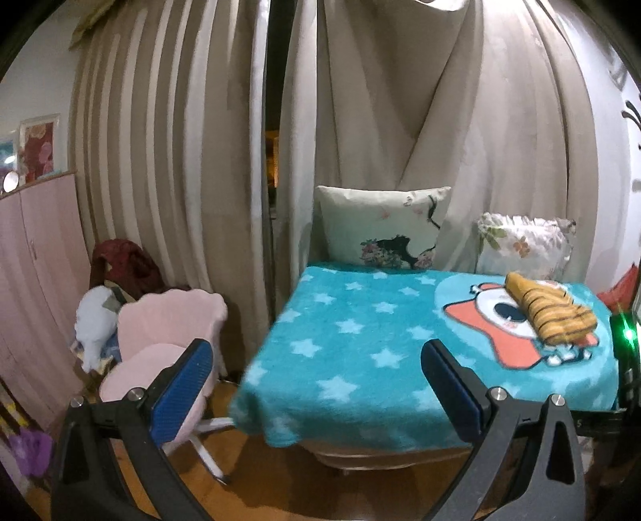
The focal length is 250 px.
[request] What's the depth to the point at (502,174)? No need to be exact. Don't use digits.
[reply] Sixty centimetres
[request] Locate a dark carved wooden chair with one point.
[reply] Not in frame
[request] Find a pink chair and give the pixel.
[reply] (168,348)
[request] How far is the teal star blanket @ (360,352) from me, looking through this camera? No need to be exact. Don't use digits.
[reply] Forty-three centimetres
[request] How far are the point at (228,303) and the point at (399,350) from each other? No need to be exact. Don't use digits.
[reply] Eighty centimetres
